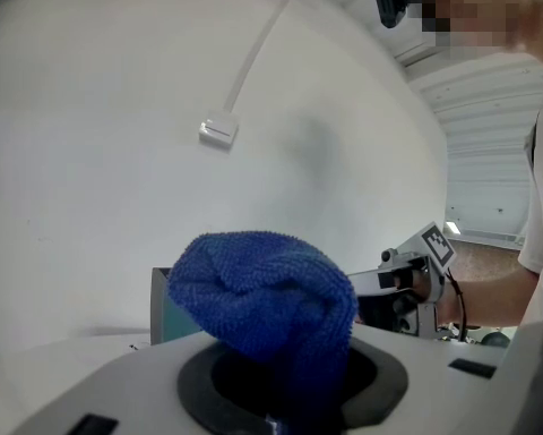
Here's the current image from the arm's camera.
Operator: I'd like the distance from the camera to the point at column 391, row 288. Roughly is fine.
Robot: 0.16 m
Operator: Going by depth from the camera, is the point at column 177, row 331 the nearer one relative to the point at column 284, row 182? True or false?
Robot: true
Operator: Which is closer: the point at column 131, row 275, the point at column 410, row 228?
Robot: the point at column 131, row 275
Operator: Depth of the point at column 242, row 189 from the viewer? Roughly is fine.
Robot: 0.48 m
